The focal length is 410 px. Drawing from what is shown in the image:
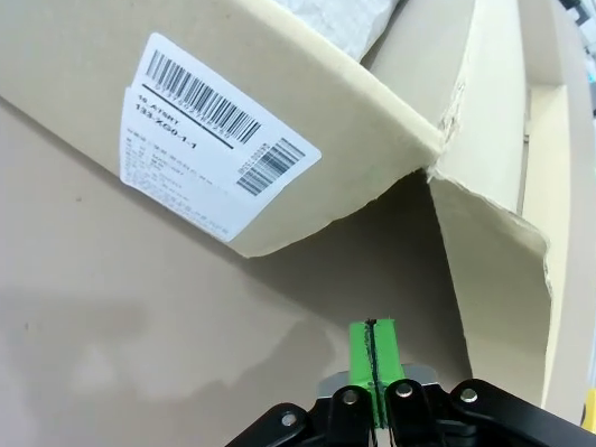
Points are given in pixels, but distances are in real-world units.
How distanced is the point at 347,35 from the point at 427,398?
0.483ft

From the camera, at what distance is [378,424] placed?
104 millimetres

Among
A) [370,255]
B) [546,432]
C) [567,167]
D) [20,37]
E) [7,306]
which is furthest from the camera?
[567,167]

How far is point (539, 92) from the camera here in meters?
0.362

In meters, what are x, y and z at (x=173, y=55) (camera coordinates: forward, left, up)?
(0.085, 0.029, 0.039)

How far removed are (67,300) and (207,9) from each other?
0.126 meters

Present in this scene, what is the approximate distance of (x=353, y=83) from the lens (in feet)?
0.247

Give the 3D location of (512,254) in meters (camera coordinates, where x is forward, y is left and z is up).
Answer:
(0.085, -0.050, -0.007)

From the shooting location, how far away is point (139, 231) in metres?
0.164

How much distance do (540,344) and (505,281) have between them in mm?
34

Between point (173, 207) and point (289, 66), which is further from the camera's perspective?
point (173, 207)

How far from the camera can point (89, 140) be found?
0.467ft

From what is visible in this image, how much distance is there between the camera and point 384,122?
3.13 inches

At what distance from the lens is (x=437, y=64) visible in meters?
0.116

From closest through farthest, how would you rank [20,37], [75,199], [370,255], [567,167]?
1. [20,37]
2. [75,199]
3. [370,255]
4. [567,167]

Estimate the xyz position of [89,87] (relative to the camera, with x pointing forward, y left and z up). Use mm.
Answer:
(110, 65, 43)

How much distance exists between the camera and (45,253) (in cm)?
14.3

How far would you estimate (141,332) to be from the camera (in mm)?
154

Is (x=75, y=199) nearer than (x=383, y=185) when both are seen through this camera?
No

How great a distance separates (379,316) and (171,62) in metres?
0.168

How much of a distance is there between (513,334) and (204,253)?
12.8 cm

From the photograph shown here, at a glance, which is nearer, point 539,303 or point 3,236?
point 539,303

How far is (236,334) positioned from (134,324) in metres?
0.045
